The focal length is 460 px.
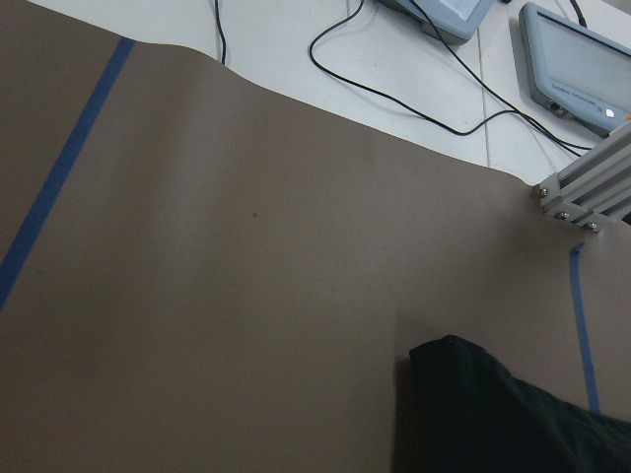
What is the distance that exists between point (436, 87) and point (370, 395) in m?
0.470

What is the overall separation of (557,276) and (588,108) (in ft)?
1.367

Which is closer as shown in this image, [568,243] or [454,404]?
[454,404]

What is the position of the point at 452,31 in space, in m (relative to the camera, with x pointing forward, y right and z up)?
(0.646, 0.192, 0.294)

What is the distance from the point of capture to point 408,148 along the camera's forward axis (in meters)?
0.393

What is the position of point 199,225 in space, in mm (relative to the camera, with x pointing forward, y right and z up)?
(295, -75, 9)

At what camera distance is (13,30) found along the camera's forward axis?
0.310 metres

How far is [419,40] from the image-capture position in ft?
2.137

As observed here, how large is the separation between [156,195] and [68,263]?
0.217 ft

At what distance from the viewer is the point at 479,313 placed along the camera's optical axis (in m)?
0.340

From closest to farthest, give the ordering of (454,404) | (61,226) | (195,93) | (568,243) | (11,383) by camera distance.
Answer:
(11,383)
(61,226)
(454,404)
(195,93)
(568,243)

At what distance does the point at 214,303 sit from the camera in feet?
0.904

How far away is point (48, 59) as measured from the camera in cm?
30.9

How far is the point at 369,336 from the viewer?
0.301 metres

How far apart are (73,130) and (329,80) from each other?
13.22 inches

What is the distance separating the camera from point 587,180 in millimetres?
370

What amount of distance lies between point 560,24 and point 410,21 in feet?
0.965

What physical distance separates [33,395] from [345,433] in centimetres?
16.6

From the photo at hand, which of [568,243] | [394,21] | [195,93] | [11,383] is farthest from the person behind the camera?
[394,21]

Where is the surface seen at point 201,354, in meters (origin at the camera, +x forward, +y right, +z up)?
(0.260, -0.065, -0.065)

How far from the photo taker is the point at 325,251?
1.045ft

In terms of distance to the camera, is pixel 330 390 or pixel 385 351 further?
pixel 385 351

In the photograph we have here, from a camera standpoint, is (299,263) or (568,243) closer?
(299,263)
